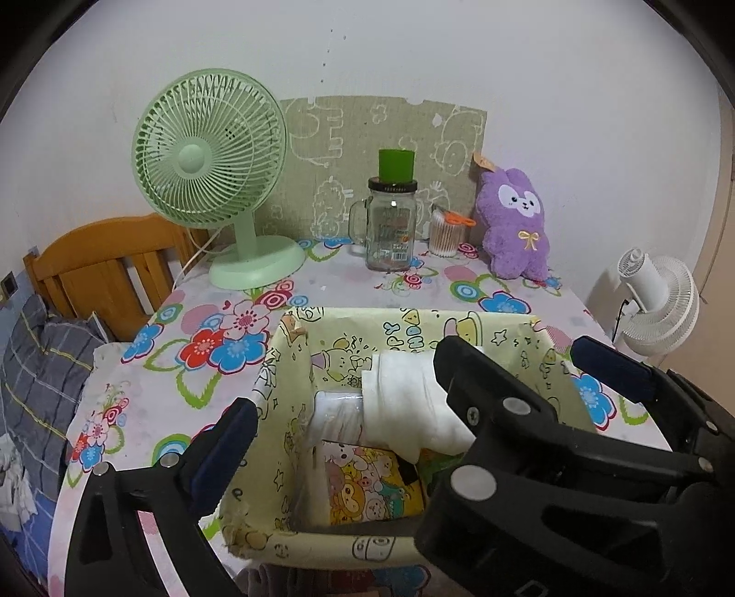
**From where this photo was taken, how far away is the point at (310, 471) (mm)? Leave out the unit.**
146

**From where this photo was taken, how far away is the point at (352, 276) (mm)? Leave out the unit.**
427

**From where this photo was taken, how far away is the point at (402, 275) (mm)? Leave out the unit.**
432

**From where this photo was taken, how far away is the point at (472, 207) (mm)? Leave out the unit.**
509

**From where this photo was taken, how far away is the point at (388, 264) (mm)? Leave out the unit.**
424

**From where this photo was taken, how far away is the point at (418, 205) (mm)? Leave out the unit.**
511

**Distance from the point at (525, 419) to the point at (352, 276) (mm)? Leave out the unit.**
388

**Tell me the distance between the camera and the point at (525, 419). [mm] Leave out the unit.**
56

